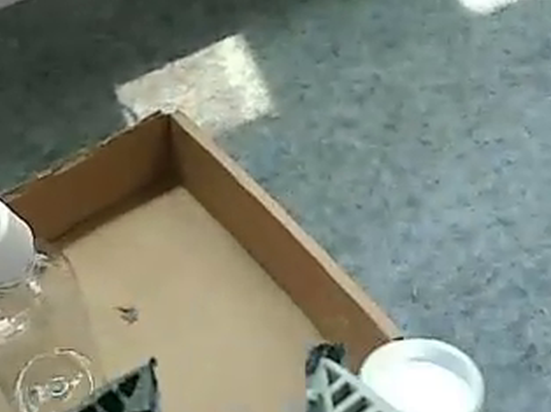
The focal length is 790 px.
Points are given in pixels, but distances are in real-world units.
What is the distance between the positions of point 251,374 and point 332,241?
79 millimetres

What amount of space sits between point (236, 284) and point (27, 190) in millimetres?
102

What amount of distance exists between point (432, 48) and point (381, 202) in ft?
0.374

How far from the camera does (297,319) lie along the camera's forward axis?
347 mm

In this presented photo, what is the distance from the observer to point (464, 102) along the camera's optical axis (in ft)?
1.422

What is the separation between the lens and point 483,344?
346 millimetres

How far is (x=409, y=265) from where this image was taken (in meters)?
0.369

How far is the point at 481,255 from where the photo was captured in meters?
0.374

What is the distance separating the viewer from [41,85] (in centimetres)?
43.3

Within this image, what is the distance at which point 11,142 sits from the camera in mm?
406

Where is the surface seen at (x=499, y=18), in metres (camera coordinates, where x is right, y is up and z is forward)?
(0.124, 0.104, 0.475)

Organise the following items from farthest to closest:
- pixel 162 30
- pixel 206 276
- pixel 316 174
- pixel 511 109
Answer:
pixel 162 30, pixel 511 109, pixel 316 174, pixel 206 276

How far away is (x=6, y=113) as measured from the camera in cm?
41.9

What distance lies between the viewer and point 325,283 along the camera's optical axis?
322mm

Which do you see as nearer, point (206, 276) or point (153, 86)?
point (206, 276)

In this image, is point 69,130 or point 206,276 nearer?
point 206,276

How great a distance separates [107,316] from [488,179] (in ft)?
0.641

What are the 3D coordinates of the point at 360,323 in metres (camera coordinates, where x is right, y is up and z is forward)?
(0.033, -0.046, 0.311)

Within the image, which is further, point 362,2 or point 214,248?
point 362,2

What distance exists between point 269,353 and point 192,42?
20.1cm

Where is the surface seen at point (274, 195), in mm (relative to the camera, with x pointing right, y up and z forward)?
(-1, 5, 391)

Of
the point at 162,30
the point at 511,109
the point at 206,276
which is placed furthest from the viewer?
the point at 162,30

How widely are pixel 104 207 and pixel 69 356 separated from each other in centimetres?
11.2
